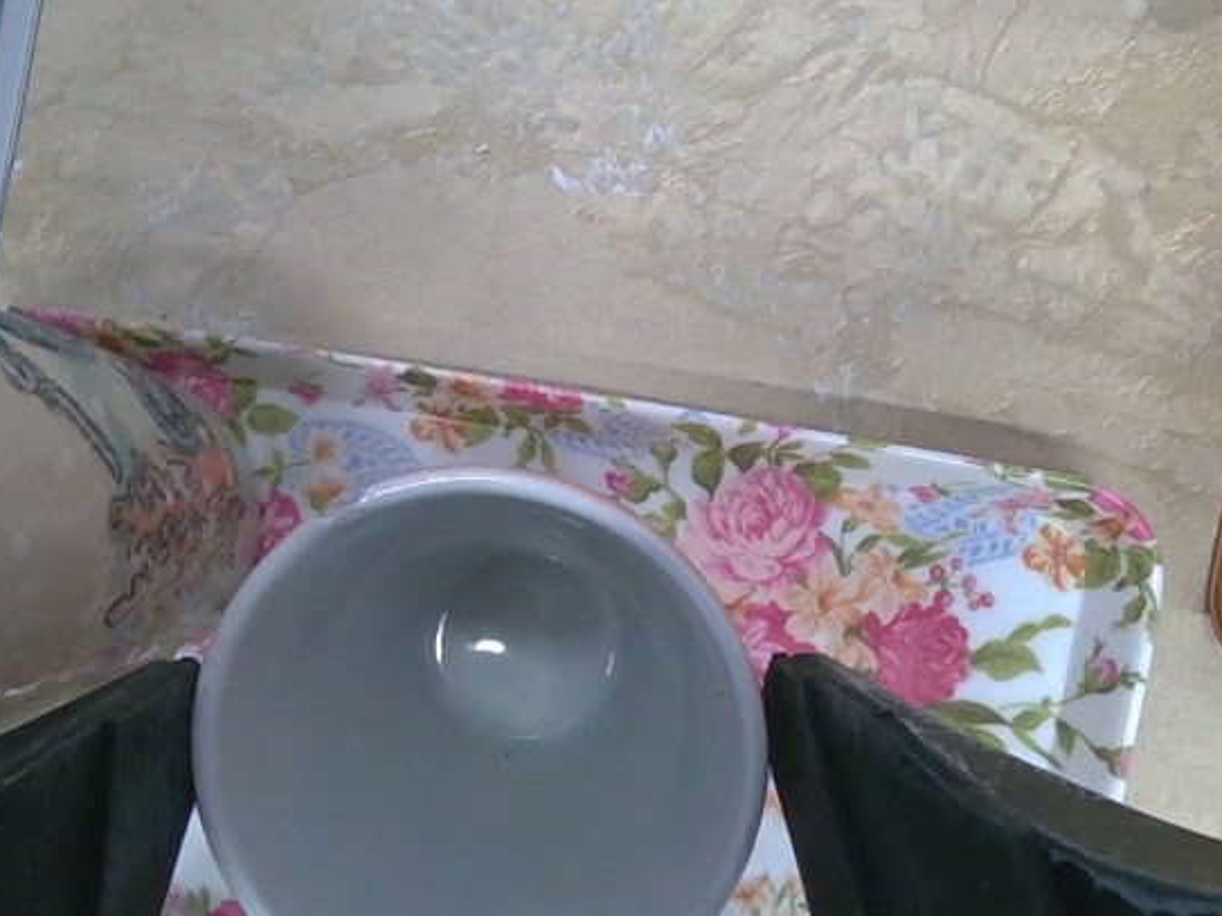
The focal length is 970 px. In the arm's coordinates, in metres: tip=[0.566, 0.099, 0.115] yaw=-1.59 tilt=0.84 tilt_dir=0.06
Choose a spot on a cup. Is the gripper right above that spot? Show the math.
Cup: at (482, 725)
Where the gripper would land: (508, 651)
Offset right in the image: about -0.004 m
Offset up in the image: about -0.013 m
Image right, in the arm's axes = (cos(yaw), sin(yaw)) = (cos(-1.59), sin(-1.59)) = (-0.019, -1.000)
Image up, in the arm's axes = (-sin(yaw), cos(yaw)) = (1.000, -0.019)
Move = offset right * image right + offset up * image up = -0.004 * (-0.019, -1.000) + (-0.013) * (1.000, -0.019) = (-0.013, 0.004) m
Goal = tip + move = (0.566, 0.099) + (-0.013, 0.004) = (0.553, 0.103) m
Length of the move = sqrt((-0.013)^2 + 0.004^2) = 0.014 m
Lined up (within 0.02 m)? 0.014 < 0.02, so yes
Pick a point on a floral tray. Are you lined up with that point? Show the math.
Floral tray: at (959, 570)
Where the gripper would land: (508, 651)
Offset right in the image: about 0.102 m
Offset up in the image: about 0.012 m
Image right, in the arm's axes = (cos(yaw), sin(yaw)) = (cos(-1.59), sin(-1.59)) = (-0.019, -1.000)
Image up, in the arm's axes = (-sin(yaw), cos(yaw)) = (1.000, -0.019)
Move = offset right * image right + offset up * image up = 0.102 * (-0.019, -1.000) + 0.012 * (1.000, -0.019) = (0.010, -0.102) m
Goal = tip + move = (0.566, 0.099) + (0.010, -0.102) = (0.576, -0.003) m
Length of the move = sqrt(0.010^2 + (-0.102)^2) = 0.102 m
Lined up (within 0.02 m)? 0.102 >= 0.02, so no
